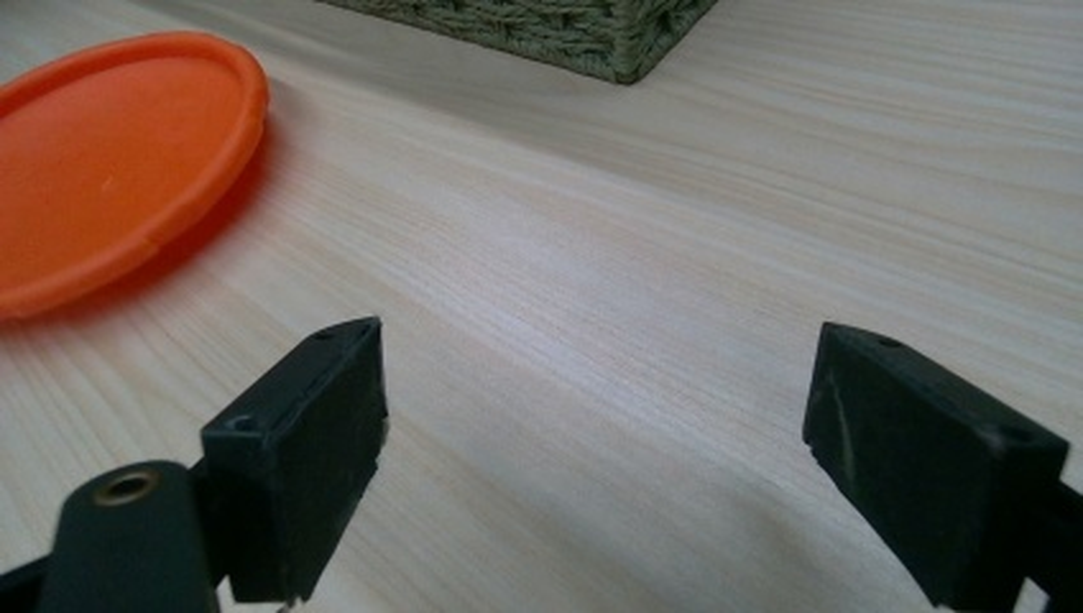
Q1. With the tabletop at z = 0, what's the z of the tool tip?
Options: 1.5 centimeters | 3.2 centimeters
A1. 3.2 centimeters

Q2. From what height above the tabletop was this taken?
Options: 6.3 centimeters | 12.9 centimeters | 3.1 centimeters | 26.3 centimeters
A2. 12.9 centimeters

